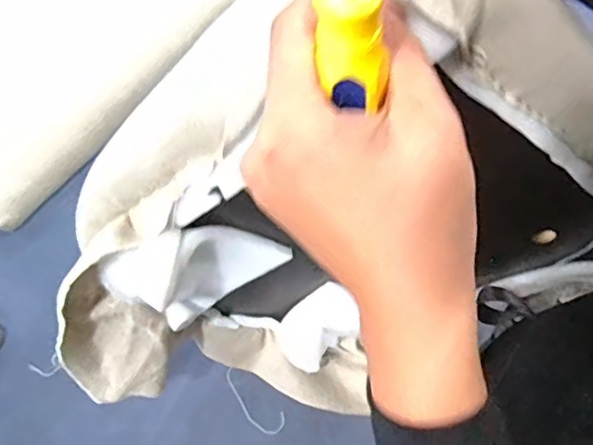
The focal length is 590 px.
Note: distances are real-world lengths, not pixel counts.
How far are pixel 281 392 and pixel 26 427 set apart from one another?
304mm

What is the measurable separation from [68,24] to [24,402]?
0.484 meters

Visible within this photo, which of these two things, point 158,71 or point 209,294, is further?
point 158,71

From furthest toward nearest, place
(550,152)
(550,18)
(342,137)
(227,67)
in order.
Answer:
(550,152) > (227,67) > (550,18) > (342,137)

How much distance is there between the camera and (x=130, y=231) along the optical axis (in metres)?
0.422

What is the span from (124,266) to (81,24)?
0.488 m

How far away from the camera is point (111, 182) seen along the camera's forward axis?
39.2 centimetres

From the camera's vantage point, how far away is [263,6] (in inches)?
12.85

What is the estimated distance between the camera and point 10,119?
743mm

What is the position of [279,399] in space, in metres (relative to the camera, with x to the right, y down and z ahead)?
(-0.019, 0.203, 0.690)

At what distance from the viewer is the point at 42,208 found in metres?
0.770

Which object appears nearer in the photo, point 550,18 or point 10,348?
point 550,18

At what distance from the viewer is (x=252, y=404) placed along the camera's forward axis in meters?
0.690

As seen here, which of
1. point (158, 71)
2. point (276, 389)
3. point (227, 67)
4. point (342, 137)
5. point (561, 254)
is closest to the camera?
point (342, 137)

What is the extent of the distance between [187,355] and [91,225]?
11.98 inches

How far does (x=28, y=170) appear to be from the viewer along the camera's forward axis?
2.416 feet

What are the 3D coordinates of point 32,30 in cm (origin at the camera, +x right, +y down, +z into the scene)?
(-35.7, -26.1, 80.2)

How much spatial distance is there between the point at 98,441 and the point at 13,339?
15.8 centimetres

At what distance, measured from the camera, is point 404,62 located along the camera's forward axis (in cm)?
23.2

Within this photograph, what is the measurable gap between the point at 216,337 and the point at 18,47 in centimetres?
48.3

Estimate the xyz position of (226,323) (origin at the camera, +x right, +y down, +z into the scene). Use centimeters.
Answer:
(-7.3, 10.6, 62.5)

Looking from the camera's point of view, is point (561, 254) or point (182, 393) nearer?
point (561, 254)

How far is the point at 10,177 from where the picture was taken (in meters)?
0.729
